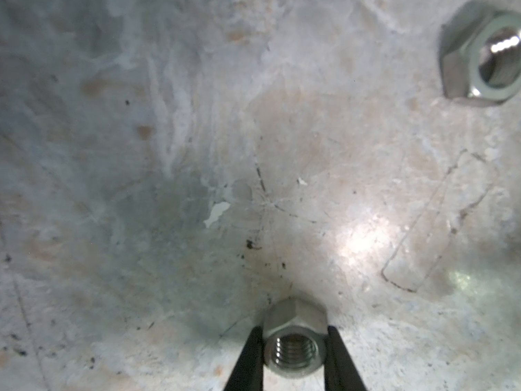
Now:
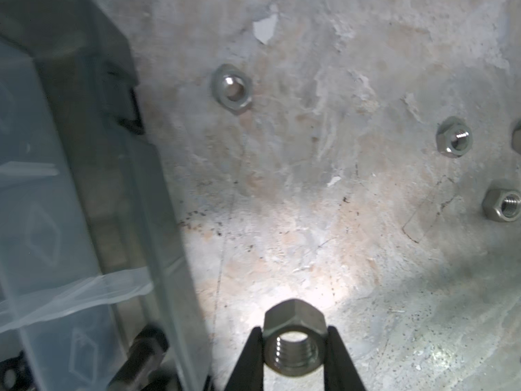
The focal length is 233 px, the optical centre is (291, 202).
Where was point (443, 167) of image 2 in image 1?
[461, 132]
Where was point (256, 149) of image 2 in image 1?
[19, 182]
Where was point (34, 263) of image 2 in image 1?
out of view
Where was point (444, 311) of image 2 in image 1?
[473, 383]
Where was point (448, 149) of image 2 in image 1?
[474, 89]
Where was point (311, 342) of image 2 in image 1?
on the gripper
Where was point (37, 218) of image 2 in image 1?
out of view
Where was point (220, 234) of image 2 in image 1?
[24, 353]
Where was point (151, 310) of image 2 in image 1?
out of view
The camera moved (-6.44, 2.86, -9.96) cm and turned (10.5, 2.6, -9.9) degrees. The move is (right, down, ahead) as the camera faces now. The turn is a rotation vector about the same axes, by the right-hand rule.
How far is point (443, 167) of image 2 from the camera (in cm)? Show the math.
Same point in image 1: (461, 132)
Lens distortion: small
With the camera's turn undone = (461, 132) rotated by (-10.5, -2.6, 9.9) degrees = (447, 205)
Shift in y = 205 − 167 = 38 px
Pixels from centre = 205 − 202 = 3 px
Depth = (focal length × move down − pixels from centre × move ahead) / shift = (233 × 2.86 − 3 × (-9.96)) / 38 = (666.38 − (-29.88)) / 38 = 696.26 / 38 = 18.3 cm
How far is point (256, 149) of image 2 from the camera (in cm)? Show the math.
Same point in image 1: (19, 182)
Lens distortion: small
With the camera's turn undone = (19, 182) rotated by (-10.5, -2.6, 9.9) degrees = (2, 175)
Shift in x = 2 − 256 = -254 px
Pixels from centre = 2 − 291 = -289 px
Depth = (focal length × move right − pixels from centre × move ahead) / shift = (233 × (-6.44) − (-289) × (-9.96)) / (-254) = (-1500.52 − 2878.44) / (-254) = -4378.96 / (-254) = 17.2 cm
